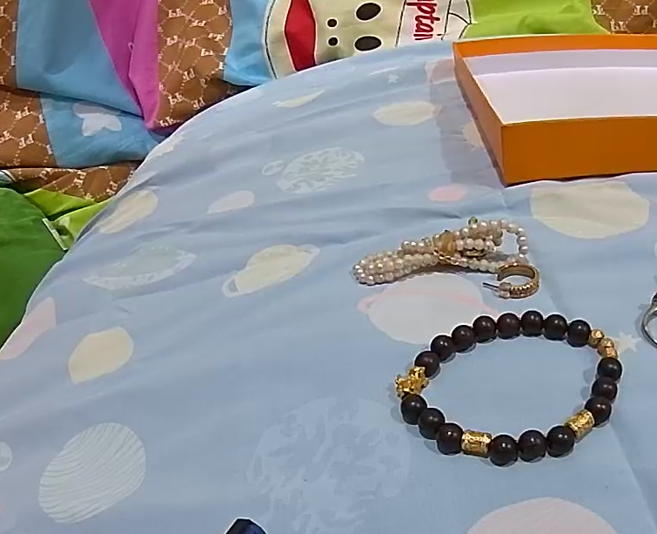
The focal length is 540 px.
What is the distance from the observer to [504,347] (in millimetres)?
169

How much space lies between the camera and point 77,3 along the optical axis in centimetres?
54.7

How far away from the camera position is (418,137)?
0.325 m

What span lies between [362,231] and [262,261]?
0.048 m

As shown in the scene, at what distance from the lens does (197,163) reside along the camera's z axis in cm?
37.6

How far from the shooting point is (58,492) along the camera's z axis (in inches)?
6.67

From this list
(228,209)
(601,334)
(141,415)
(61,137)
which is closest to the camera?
(601,334)

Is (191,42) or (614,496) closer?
(614,496)

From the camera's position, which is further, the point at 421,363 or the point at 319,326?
the point at 319,326

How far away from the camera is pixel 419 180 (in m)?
0.277

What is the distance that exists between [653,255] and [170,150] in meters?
0.382

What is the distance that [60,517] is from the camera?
0.525 ft

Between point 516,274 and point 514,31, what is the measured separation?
0.388 metres

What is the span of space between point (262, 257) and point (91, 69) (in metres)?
0.464

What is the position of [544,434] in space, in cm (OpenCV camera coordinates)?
(6.0, 4.7, 13.7)

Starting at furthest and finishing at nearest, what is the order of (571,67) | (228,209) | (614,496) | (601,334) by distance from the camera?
(571,67), (228,209), (601,334), (614,496)

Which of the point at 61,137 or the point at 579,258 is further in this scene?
the point at 61,137

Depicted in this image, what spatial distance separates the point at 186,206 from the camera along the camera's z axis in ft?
1.083

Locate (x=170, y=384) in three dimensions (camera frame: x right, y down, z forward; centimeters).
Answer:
(-6.3, 4.2, 19.9)

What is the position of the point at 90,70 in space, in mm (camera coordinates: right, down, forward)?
(-290, -237, 561)

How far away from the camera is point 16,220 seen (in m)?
0.503

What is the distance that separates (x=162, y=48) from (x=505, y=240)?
0.539 m

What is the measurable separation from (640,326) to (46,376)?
254 millimetres
